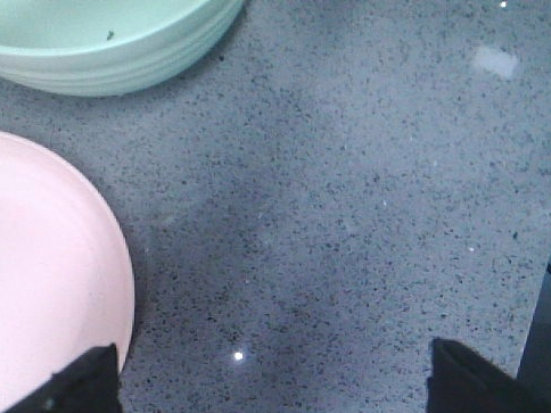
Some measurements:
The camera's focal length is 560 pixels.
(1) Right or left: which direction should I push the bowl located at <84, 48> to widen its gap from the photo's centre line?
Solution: left
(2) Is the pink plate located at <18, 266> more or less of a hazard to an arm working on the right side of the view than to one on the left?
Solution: less
